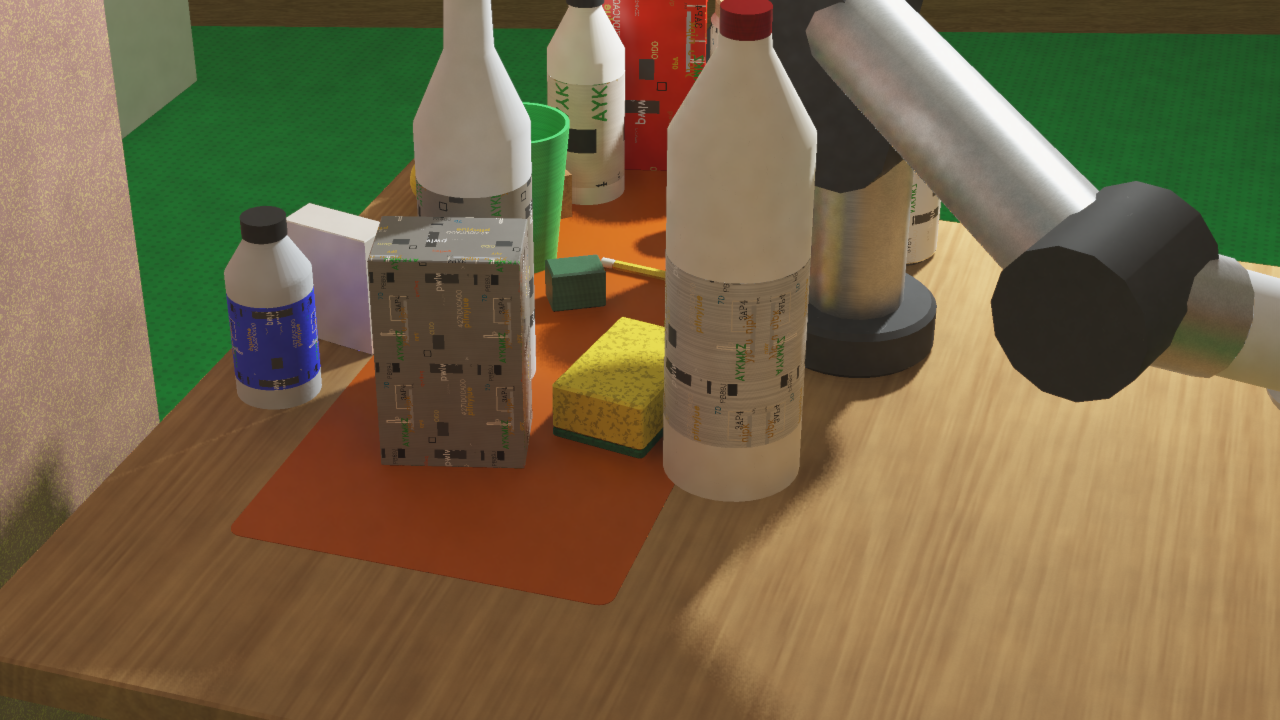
- Is point column 1222, row 235 located more distant from the camera compared to the box at column 451, row 341? True or false?
- True.
- Is it point column 1029, row 626 or point column 523, row 97 that's farther from the camera?
- Point column 523, row 97.
- please estimate depth for the sponge at column 615, row 391
- 1.32 m.
